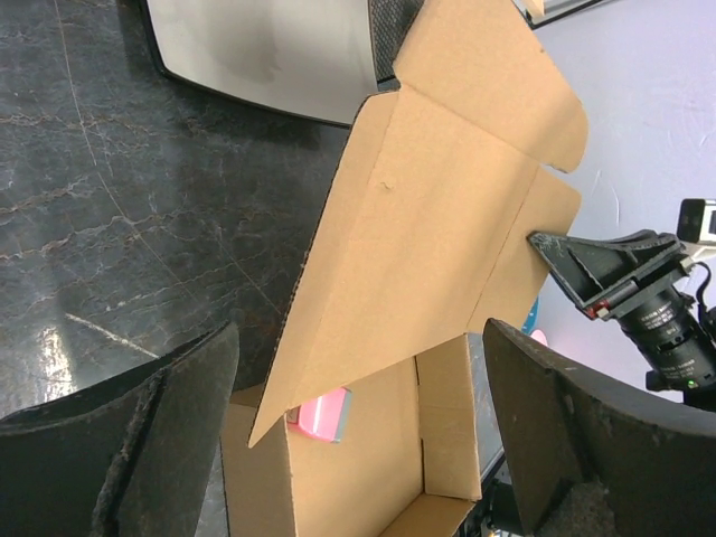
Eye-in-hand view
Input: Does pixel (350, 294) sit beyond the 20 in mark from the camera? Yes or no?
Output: no
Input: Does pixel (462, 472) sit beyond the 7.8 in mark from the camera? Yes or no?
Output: yes
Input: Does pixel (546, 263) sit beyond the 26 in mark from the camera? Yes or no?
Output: no
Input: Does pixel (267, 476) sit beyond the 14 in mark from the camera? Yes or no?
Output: no
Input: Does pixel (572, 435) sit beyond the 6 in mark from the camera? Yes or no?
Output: no
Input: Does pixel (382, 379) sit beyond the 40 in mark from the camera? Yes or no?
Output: no
